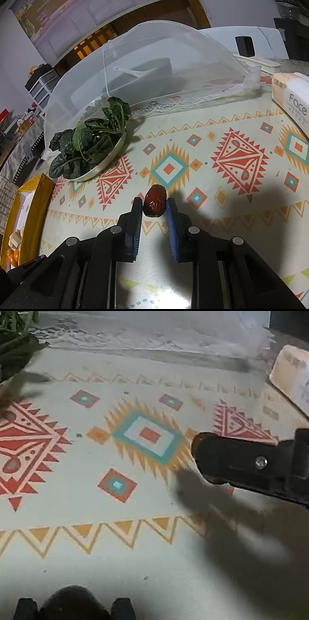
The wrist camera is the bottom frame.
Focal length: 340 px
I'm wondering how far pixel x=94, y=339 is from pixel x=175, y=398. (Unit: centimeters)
10.4cm
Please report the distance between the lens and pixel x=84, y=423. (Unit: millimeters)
219mm
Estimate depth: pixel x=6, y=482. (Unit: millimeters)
164mm
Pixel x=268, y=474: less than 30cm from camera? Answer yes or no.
yes
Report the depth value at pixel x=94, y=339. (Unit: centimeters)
31.1cm
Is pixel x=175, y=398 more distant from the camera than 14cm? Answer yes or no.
yes
